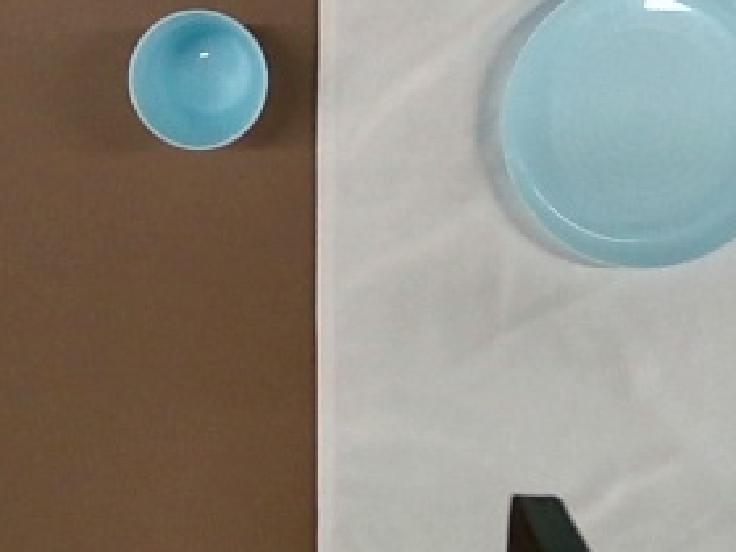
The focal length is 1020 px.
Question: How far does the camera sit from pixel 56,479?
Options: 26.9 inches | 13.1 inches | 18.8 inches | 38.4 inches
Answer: 26.9 inches

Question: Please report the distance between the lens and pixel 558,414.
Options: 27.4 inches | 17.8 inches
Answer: 27.4 inches

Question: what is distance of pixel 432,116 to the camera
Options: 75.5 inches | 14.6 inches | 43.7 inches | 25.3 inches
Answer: 25.3 inches

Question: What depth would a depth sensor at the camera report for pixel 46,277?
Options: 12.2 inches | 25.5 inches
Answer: 25.5 inches

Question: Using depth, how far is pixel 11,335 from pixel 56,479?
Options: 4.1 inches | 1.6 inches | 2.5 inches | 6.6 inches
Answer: 4.1 inches

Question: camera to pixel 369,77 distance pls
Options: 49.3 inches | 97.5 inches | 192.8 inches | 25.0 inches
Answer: 25.0 inches

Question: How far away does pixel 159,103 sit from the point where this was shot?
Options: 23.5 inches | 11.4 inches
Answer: 23.5 inches

